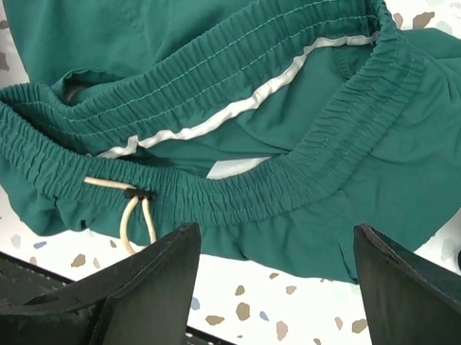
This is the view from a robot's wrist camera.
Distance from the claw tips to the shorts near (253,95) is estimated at 14.3 centimetres.
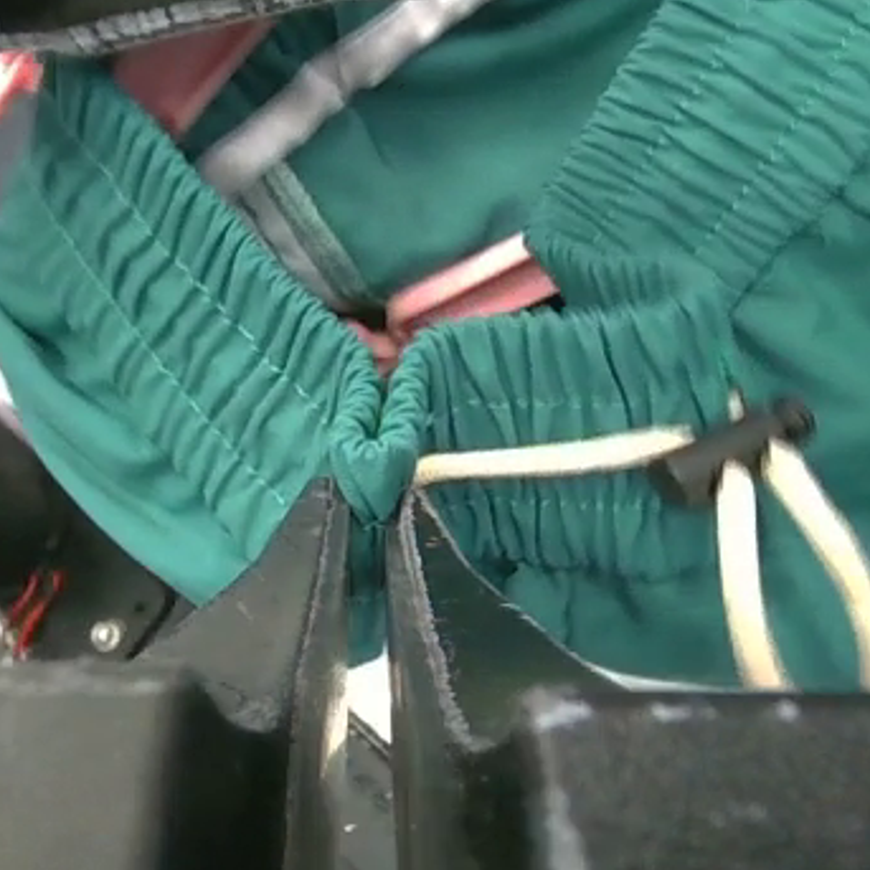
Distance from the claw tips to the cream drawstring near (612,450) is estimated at 4.3 centimetres.
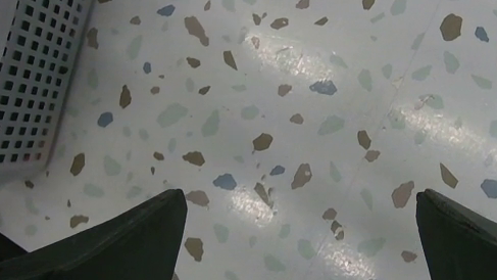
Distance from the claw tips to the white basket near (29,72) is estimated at 24.9 centimetres.
